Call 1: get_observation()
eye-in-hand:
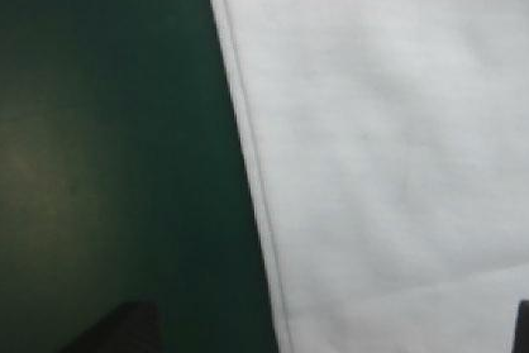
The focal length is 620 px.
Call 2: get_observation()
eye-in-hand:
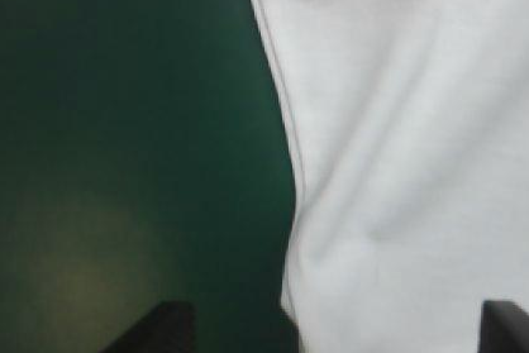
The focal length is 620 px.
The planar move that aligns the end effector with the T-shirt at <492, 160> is 2.1 in right and 0.1 in up.
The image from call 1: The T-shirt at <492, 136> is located 3.1 in from the end effector's fingertips.
